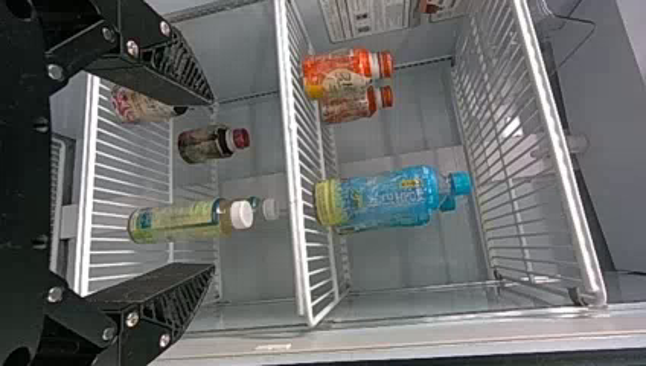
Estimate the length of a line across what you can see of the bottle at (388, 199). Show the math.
Real size ≈ 20.2 cm
Opposite edges: (317, 210), (470, 188)
Apparent size = sqrt((470 - 317)^2 + (210 - 188)^2) = 155 px
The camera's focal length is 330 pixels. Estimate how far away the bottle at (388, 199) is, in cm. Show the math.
Distance from the camera = focal length * real size / apparent size = 330 * 20.2 / 155 = 43.0 cm
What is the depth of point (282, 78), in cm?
40.5
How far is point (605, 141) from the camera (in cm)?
55.1
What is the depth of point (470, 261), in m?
0.658
